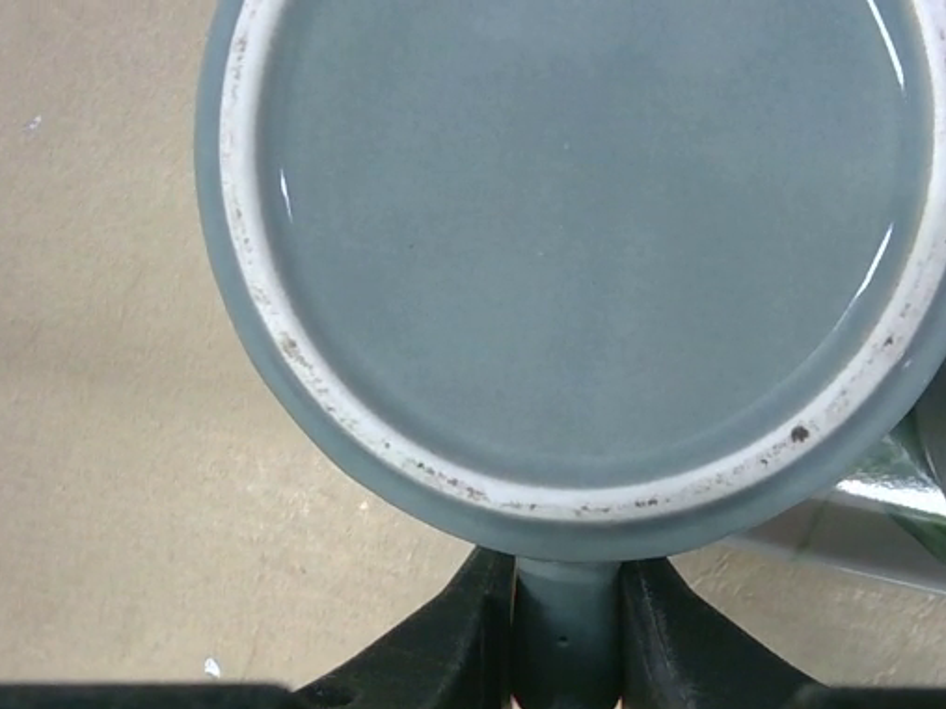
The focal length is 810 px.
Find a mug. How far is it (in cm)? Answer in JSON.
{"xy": [604, 224], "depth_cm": 9.9}
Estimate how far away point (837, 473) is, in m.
0.100
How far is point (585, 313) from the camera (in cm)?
10.0
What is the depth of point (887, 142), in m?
0.094
